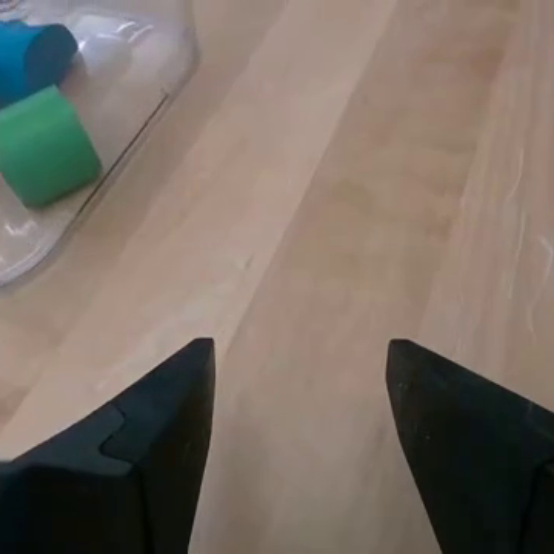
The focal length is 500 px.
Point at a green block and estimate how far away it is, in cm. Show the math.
Location: (36, 137)
Endpoints: (17, 103), (62, 194)
Span in pixels = sqrt((62 - 17)**2 + (194 - 103)**2) = 102 px
Physical span ~ 3.2 cm
Distance from the camera = focal length * physical span / span in pixels = 500 * 3.2 / 102 = 15.7 cm
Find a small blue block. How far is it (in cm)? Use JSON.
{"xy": [14, 54], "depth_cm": 18.5}
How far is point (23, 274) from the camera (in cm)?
15.9
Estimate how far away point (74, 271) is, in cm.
15.7
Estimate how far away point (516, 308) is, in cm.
13.5
